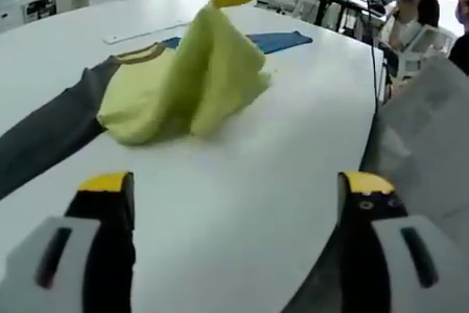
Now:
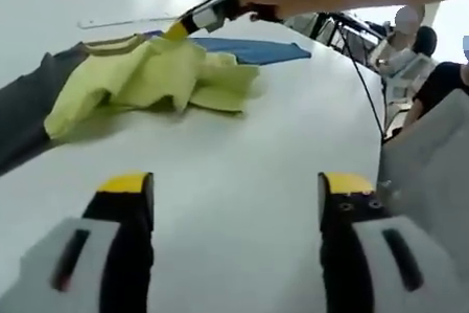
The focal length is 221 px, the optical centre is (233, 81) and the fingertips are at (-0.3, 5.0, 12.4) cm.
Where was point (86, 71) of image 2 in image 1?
[121, 79]
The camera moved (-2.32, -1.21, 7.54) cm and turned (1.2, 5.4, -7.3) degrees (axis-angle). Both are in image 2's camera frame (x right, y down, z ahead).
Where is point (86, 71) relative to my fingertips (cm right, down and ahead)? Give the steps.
Match in image 1: (121, 79)
Lens distortion: too large to triangulate
Estimated depth ≈ 25.7 cm
Right of the camera ≈ -20.4 cm
Down from the camera ≈ -1.3 cm
Offset = (right, down, depth) - fingertips = (-20.4, -1.3, 25.7) - (-0.3, 5.0, 12.4) = (-20.1, -6.3, 13.3) cm
Between the fingers? no
